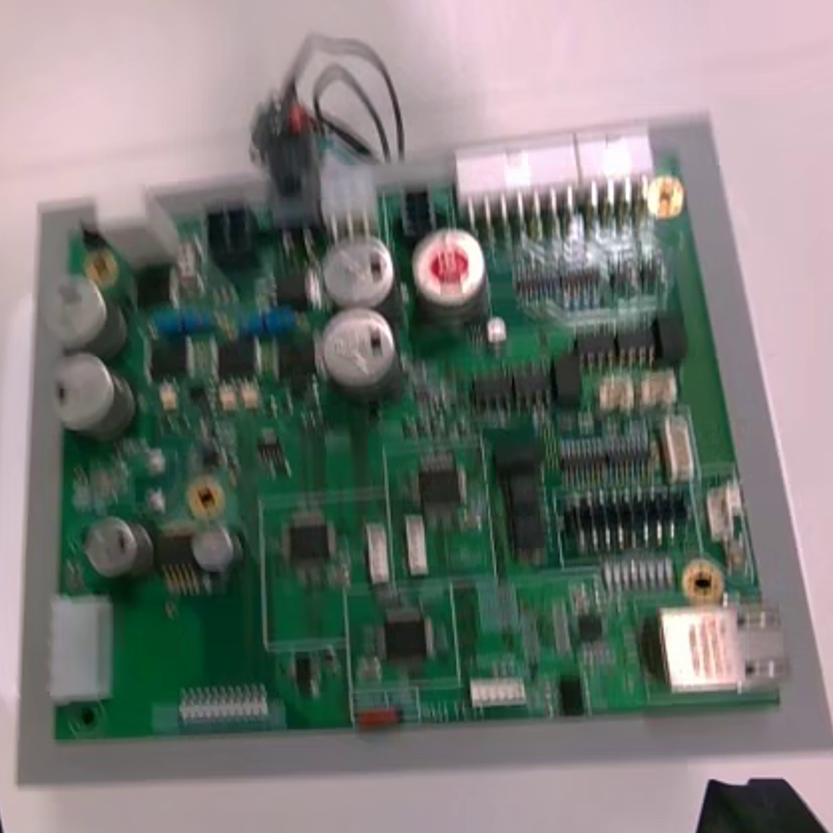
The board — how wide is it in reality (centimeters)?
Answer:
approx. 17.3cm
